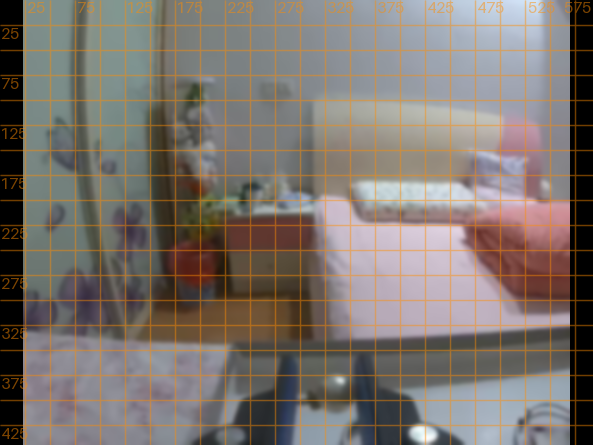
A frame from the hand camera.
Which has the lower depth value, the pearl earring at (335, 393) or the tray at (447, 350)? The pearl earring.
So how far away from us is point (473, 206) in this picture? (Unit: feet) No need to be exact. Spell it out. Five feet.
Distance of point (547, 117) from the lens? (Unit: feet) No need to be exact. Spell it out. Six feet.
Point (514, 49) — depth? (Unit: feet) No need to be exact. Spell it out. Six feet.
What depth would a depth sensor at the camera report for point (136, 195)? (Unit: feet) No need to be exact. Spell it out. Six feet.
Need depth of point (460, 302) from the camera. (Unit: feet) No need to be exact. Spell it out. Three feet.
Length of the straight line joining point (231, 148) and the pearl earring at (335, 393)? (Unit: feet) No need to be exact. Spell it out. Seven feet.
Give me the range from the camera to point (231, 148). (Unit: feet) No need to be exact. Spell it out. Seven feet.
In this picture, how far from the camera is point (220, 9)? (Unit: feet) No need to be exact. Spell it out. Six feet.
